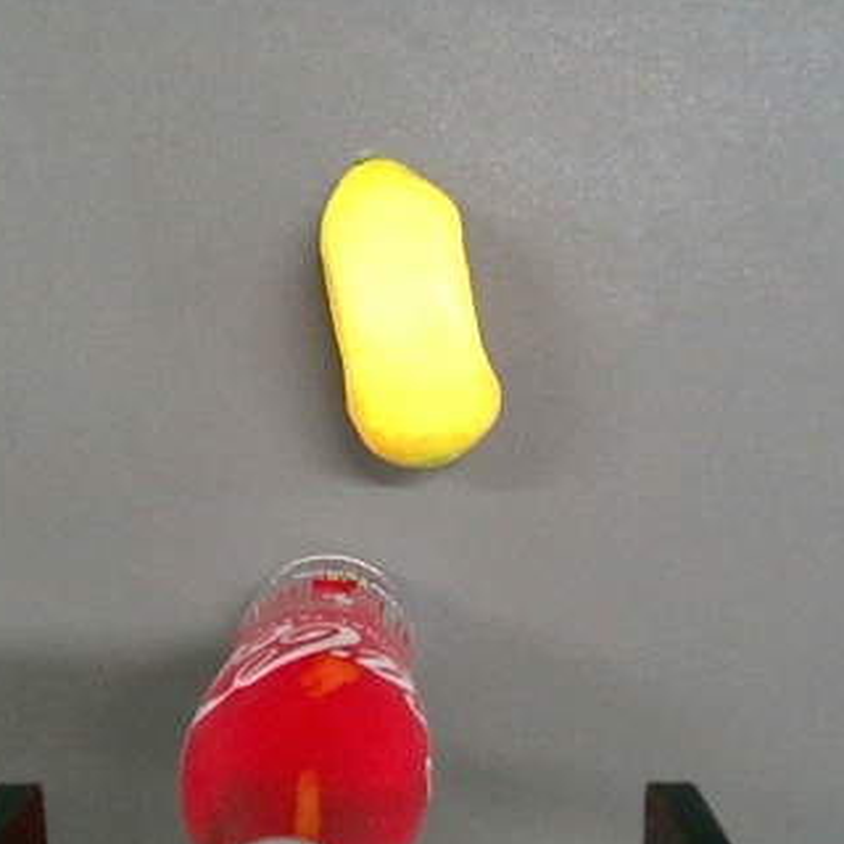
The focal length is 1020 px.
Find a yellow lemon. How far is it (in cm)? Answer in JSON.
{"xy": [423, 394], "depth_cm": 26.3}
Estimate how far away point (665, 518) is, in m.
0.316
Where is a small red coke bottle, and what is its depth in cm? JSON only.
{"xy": [307, 768], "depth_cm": 17.6}
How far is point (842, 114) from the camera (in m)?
0.307
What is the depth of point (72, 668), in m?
0.311
